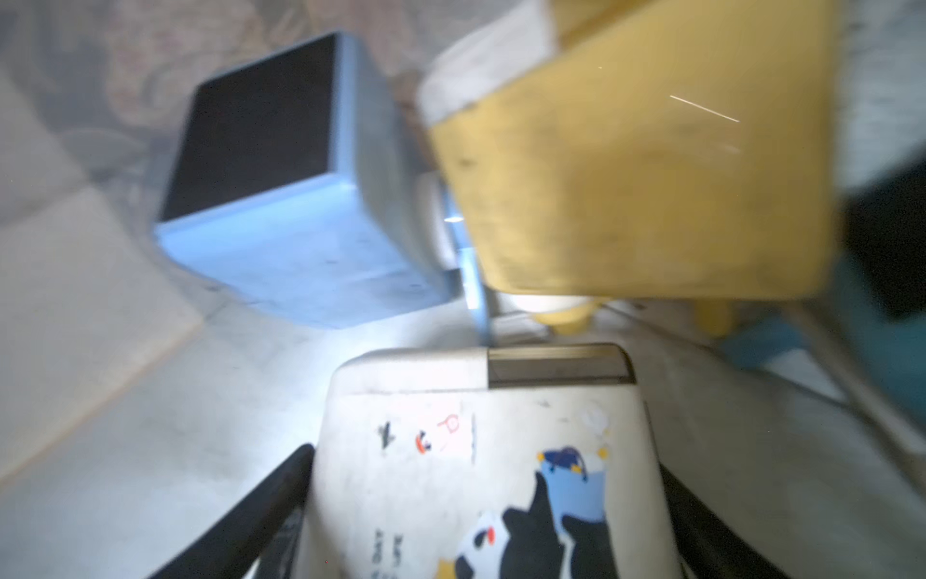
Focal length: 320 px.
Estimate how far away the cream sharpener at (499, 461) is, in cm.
6.6
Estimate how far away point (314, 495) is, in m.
0.07
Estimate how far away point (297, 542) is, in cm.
6.7
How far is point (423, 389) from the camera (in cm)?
7.3
